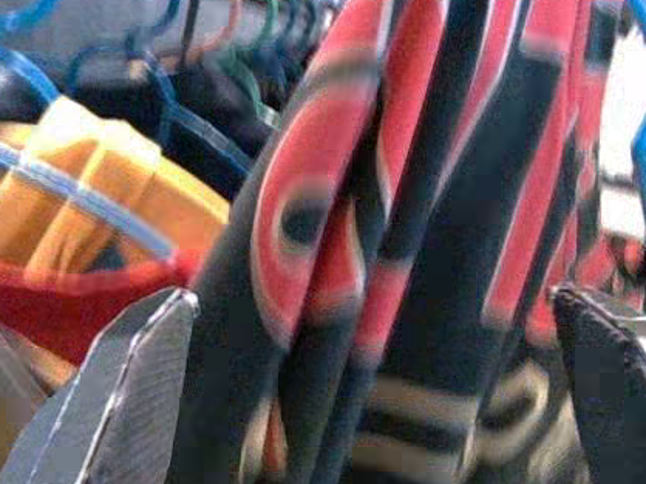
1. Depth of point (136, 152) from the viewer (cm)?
Roughly 28.5 cm.
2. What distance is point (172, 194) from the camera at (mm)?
Approximately 289 mm.
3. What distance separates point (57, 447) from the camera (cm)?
It's roughly 7.2 cm from the lens.
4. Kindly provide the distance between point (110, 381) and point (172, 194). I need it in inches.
It's about 8.6 in.
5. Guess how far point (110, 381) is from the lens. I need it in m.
Around 0.079 m.
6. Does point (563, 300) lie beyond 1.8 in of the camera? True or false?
True
